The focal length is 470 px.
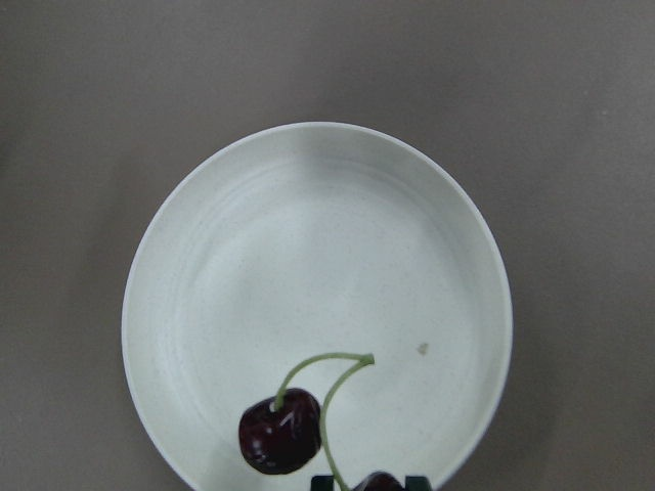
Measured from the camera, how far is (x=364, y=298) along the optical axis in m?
0.25

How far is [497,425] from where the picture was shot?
228 mm

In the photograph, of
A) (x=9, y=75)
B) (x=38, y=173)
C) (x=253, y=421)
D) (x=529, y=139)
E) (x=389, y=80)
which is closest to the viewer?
(x=253, y=421)

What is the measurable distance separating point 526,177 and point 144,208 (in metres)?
0.23

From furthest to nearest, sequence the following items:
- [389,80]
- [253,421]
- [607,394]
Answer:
[389,80] > [607,394] > [253,421]

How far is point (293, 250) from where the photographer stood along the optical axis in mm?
267

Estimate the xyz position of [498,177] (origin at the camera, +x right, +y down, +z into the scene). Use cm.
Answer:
(9.1, -3.5, 25.2)

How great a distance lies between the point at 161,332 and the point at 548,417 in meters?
0.20

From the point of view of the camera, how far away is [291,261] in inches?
10.49

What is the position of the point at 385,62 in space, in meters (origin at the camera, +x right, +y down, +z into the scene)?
(0.034, -0.108, 0.282)

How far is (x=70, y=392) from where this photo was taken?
0.28 m

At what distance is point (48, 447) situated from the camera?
0.28 metres

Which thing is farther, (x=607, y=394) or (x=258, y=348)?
(x=258, y=348)

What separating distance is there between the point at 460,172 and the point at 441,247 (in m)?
0.04

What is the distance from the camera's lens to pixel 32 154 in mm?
330

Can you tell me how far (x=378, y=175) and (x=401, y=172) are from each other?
1.5 centimetres

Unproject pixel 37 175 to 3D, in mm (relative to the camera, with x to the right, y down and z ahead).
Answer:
(-200, -47, 325)

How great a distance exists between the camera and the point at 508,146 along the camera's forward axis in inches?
10.01

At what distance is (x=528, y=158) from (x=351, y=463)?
0.595 ft

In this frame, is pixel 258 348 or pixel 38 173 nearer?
pixel 258 348

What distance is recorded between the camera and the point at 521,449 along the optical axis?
22.3 centimetres

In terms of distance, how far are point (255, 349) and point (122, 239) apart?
11.5 centimetres

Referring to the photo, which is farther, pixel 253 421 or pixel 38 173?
pixel 38 173
